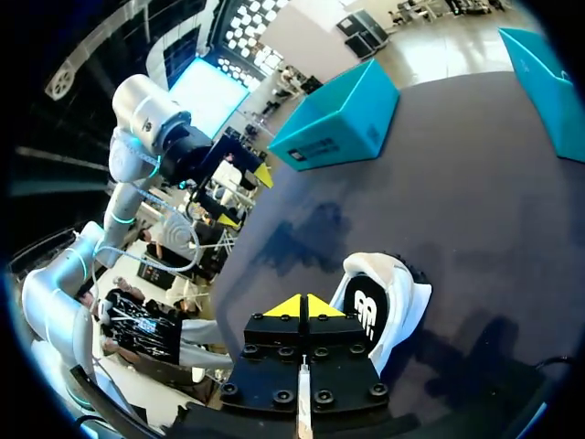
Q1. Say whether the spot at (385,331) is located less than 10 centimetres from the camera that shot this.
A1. no

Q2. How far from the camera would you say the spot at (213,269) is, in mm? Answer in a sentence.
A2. The distance between the lens and the spot at (213,269) is 3036 millimetres.

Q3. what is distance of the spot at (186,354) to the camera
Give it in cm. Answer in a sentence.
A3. Measured from the camera, the spot at (186,354) is 92.4 centimetres away.

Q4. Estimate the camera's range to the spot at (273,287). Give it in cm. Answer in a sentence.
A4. Relative to the camera, the spot at (273,287) sits at a depth of 45.5 centimetres.

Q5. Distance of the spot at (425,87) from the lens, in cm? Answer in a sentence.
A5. The estimated depth of the spot at (425,87) from the camera is 36.9 centimetres.

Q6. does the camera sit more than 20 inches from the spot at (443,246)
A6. no

